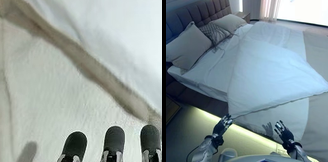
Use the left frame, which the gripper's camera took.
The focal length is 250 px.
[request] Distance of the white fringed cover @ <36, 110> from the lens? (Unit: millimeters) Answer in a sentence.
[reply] The white fringed cover @ <36, 110> is at a depth of 369 mm.
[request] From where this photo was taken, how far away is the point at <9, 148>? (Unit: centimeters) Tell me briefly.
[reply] The point at <9, 148> sits 35.1 cm from the camera.
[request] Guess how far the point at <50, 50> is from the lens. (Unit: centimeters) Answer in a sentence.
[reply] The camera sees the point at <50, 50> at a depth of 41.0 cm.
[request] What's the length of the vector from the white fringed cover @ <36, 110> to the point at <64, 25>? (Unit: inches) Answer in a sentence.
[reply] The point at <64, 25> lies at a distance from the white fringed cover @ <36, 110> of about 5.0 in.
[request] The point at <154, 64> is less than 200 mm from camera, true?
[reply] no
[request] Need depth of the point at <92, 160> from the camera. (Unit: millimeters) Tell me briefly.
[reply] The point at <92, 160> sits 325 mm from the camera.
